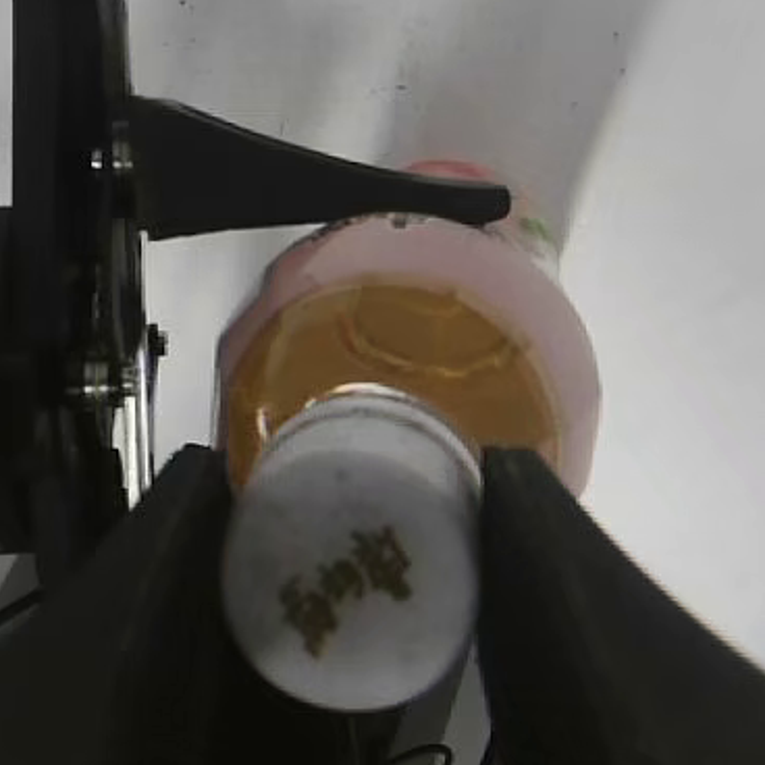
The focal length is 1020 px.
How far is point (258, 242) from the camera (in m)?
0.327
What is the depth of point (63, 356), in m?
0.170
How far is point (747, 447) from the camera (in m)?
0.324
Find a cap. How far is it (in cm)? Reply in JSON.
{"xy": [352, 581], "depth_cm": 10.9}
